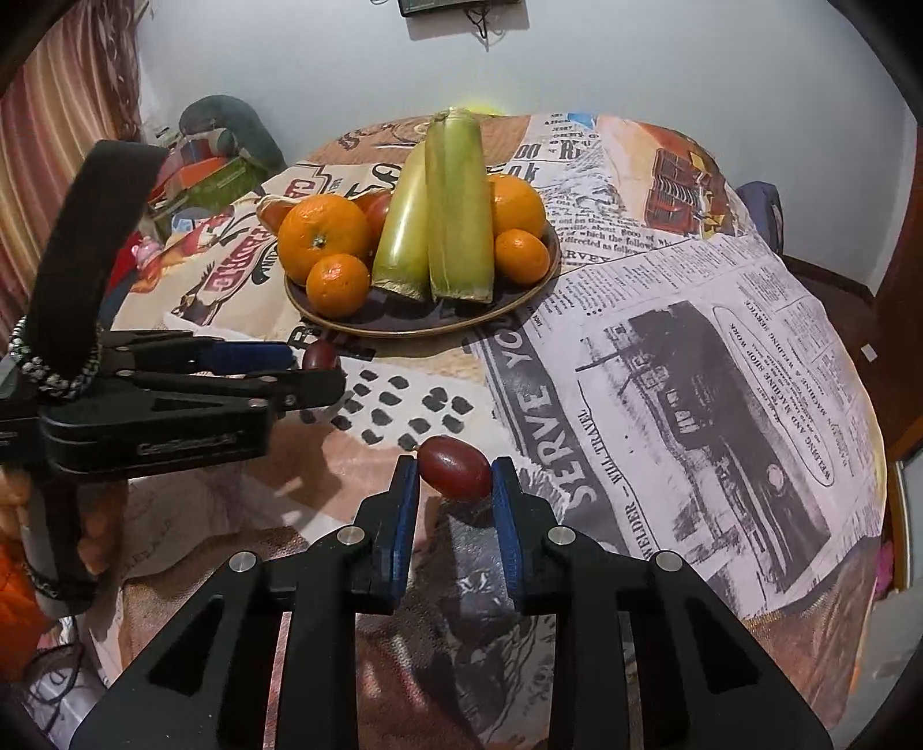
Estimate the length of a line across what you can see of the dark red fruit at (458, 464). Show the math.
Actual span ≈ 1.9 cm
Edge pixels: (438, 491), (473, 446)
Apparent span = √((473 - 438)² + (491 - 446)²) = 57 px
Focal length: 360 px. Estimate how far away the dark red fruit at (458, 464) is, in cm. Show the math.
Distance = focal length · actual span / apparent span = 360 · 1.9 / 57 = 12.0 cm
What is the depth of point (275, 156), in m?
1.208
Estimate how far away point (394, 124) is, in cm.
48.8
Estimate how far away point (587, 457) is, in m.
0.149
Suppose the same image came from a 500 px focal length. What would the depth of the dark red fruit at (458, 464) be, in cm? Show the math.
Distance = focal length · actual span / apparent span = 500 · 1.9 / 57 = 16.7 cm
